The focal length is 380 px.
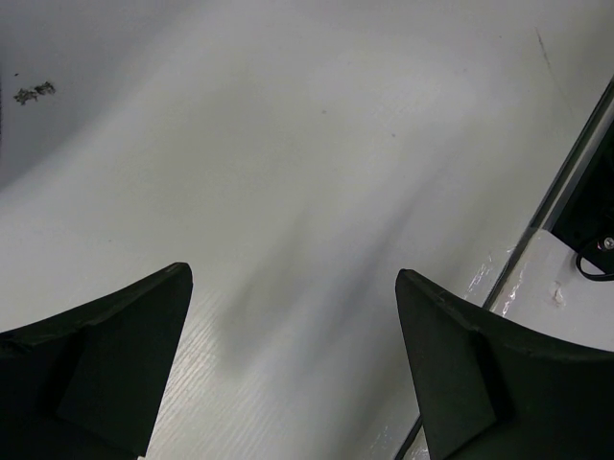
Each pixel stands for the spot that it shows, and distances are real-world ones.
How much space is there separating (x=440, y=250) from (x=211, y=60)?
24.6cm

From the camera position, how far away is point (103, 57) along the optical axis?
0.306m

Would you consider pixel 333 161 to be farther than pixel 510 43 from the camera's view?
No

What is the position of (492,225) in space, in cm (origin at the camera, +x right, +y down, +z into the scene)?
(15.3, -0.6, 30.8)

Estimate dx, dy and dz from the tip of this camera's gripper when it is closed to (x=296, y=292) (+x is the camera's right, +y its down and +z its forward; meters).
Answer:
(-0.001, 0.027, 0.129)

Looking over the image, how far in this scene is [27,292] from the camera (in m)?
0.259

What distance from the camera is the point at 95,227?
0.900ft

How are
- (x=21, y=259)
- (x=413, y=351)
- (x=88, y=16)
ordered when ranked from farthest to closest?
1. (x=88, y=16)
2. (x=21, y=259)
3. (x=413, y=351)

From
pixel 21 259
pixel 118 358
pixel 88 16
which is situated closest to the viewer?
pixel 118 358

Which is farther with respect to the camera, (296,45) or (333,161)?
(296,45)

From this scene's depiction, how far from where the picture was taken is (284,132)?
30.8 centimetres

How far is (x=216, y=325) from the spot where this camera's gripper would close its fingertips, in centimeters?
14.1

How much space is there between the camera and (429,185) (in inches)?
12.22

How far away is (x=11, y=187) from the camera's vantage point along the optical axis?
27.5 centimetres

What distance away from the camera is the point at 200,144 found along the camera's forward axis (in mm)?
298

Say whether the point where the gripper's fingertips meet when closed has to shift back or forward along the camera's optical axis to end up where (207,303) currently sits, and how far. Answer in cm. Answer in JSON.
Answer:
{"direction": "forward", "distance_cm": 12.1}

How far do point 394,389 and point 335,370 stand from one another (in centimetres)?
4.5

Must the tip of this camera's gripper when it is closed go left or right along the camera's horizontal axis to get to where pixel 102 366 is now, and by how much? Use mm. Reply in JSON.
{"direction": "left", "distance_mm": 41}

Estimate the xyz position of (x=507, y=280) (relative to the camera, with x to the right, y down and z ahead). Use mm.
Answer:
(158, 37, 296)

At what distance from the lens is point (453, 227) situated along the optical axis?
30.4 cm

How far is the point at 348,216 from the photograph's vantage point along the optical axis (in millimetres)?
297

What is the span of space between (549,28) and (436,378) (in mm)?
406

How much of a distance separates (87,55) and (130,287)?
0.923ft

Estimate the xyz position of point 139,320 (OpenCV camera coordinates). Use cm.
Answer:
(-4.6, 2.4, 10.4)

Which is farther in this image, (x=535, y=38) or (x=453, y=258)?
(x=535, y=38)

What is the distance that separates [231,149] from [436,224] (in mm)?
175

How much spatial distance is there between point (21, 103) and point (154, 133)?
0.345ft
